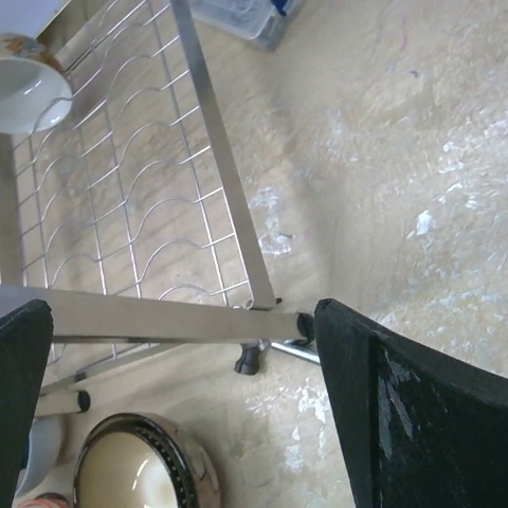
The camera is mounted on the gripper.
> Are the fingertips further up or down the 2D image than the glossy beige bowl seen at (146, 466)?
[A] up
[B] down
[A] up
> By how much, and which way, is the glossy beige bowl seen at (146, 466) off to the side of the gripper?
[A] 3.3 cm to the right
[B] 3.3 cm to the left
[B] 3.3 cm to the left
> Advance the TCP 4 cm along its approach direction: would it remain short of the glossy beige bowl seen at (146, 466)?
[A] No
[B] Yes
[A] No
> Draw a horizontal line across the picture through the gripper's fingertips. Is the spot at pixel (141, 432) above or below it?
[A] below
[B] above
[A] below
